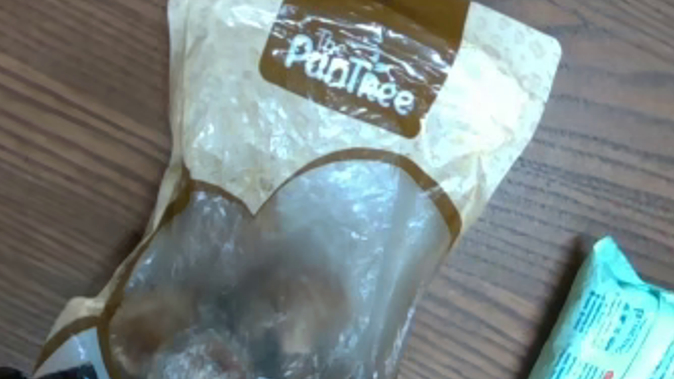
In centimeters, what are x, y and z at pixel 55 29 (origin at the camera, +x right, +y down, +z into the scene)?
(-11.3, -6.5, 26.4)

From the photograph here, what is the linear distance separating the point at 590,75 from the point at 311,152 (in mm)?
126

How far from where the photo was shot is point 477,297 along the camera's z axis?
10.92 inches

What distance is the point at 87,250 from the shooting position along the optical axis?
10.54 inches

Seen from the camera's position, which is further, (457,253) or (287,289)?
(457,253)

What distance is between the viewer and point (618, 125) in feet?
0.91

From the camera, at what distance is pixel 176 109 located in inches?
9.38

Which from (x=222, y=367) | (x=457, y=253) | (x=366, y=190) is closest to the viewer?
(x=222, y=367)

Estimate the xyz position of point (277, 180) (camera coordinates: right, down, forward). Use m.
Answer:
(-0.022, -0.003, 0.243)

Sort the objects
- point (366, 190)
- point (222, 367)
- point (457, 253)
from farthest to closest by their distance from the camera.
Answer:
1. point (457, 253)
2. point (366, 190)
3. point (222, 367)

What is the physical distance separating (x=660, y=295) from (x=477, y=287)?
7.2cm

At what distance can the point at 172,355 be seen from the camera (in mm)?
229

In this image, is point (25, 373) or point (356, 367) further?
point (25, 373)

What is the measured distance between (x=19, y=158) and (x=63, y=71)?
3.9 cm

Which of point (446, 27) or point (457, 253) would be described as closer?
point (446, 27)

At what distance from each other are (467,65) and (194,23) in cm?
10.6

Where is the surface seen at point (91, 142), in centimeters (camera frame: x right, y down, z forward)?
(-9.9, -1.9, 26.7)

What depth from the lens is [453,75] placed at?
0.26 metres

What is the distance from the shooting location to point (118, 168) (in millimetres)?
268

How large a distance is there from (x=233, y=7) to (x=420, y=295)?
0.13 meters

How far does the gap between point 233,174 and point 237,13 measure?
0.06m

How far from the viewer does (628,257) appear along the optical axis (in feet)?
0.92

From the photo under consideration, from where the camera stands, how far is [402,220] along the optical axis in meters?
0.26
